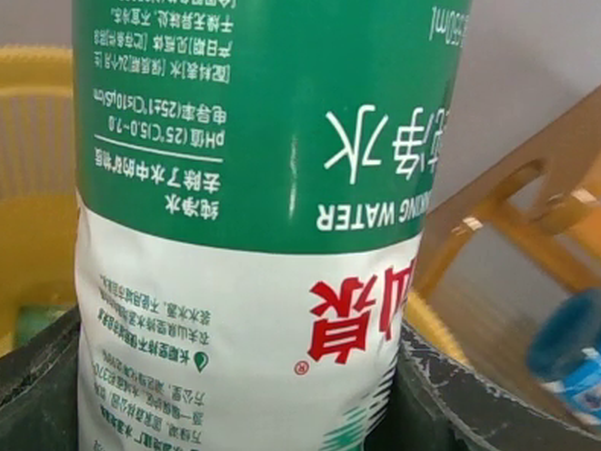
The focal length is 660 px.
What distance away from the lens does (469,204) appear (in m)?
0.405

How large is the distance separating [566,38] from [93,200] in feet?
1.212

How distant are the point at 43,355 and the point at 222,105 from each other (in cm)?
5.3

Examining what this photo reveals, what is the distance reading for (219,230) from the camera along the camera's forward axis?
8.1 centimetres

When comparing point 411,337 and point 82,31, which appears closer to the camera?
point 82,31

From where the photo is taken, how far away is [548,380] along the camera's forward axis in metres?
0.368

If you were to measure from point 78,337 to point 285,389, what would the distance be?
0.134 feet

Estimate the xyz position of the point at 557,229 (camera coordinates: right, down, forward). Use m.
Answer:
(0.105, 0.001, 0.273)

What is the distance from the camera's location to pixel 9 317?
389 mm

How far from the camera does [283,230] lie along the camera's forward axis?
8.2 centimetres

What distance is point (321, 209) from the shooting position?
8.2 cm

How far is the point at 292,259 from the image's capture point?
83mm

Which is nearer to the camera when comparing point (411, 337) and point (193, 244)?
point (193, 244)

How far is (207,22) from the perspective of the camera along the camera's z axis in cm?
7.3

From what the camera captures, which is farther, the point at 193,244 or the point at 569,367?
the point at 569,367

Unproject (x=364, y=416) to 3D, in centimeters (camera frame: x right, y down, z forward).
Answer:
(0.9, 2.8, 9.9)

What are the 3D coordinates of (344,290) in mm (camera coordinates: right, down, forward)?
(6, 8, 88)

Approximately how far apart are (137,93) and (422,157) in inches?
1.53

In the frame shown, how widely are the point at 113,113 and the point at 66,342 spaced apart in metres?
0.045

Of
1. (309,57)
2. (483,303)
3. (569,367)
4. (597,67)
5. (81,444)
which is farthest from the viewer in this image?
(483,303)

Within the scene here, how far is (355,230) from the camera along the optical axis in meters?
0.085

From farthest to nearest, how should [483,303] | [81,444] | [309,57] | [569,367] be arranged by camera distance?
1. [483,303]
2. [569,367]
3. [81,444]
4. [309,57]
